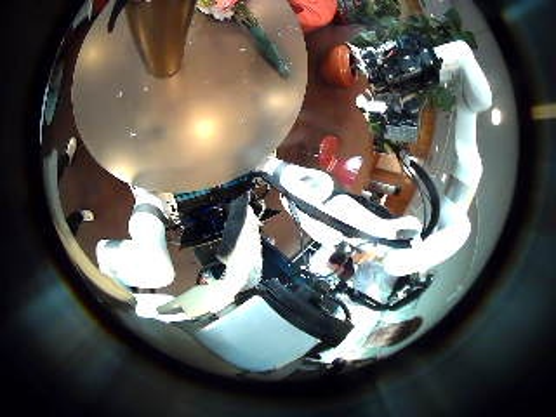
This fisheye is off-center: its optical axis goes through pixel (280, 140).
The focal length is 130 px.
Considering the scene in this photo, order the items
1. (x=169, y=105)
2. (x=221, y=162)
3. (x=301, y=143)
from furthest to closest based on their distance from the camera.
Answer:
(x=301, y=143) > (x=221, y=162) > (x=169, y=105)

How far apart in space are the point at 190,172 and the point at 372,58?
20.73 inches

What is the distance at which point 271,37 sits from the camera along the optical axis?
0.423 m

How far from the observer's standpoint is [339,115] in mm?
2528

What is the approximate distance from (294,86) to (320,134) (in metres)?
1.709

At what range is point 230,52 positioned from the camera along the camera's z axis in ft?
1.120

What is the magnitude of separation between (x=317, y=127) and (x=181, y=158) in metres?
1.946

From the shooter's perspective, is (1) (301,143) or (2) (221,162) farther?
(1) (301,143)

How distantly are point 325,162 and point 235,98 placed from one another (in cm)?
141.9

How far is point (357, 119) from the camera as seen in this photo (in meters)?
3.315

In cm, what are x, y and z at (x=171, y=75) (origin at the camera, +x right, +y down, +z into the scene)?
(-27.8, -16.7, 24.8)

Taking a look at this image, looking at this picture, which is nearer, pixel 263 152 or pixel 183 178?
pixel 183 178

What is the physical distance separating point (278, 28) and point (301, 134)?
1453mm

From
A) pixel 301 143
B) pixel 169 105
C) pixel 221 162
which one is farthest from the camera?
pixel 301 143

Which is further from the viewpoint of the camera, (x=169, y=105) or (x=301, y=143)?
(x=301, y=143)

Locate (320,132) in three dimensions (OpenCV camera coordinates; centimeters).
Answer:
(66.8, -13.5, 212.3)

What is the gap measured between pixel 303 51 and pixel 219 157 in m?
0.585

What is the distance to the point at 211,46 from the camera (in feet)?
0.980

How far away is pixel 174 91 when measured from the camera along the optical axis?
0.266m

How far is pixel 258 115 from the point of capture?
1.468ft

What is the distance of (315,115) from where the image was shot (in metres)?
1.950

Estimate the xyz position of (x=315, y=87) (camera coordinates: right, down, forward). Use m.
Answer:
(0.523, -0.793, 1.840)

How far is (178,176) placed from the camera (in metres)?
0.301
